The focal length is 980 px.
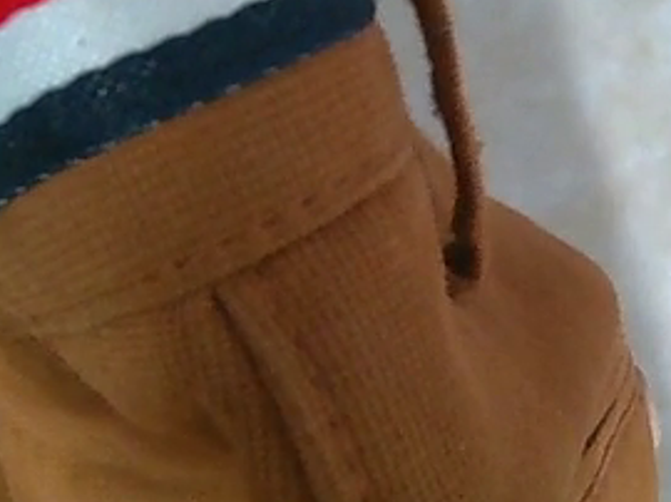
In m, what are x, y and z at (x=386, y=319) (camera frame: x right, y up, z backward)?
(0.004, -0.005, -0.067)

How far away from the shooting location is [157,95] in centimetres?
6.1

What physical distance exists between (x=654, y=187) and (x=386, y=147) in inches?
11.35

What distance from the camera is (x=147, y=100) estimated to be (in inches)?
2.41

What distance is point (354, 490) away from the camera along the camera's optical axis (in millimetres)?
64

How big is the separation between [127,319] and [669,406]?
12.21 inches

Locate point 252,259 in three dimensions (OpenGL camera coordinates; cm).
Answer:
(-0.5, -0.1, -6.3)

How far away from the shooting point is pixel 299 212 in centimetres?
6.4

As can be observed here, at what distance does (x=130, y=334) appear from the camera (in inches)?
2.55

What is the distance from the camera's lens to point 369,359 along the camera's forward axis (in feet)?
0.214

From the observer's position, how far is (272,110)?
6.4cm

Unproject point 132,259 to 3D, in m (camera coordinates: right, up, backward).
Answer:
(-0.013, 0.000, -0.063)

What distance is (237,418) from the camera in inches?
2.56

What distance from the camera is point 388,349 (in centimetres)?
6.6

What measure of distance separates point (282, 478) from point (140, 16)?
1.20 inches

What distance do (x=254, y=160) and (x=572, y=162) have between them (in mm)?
272
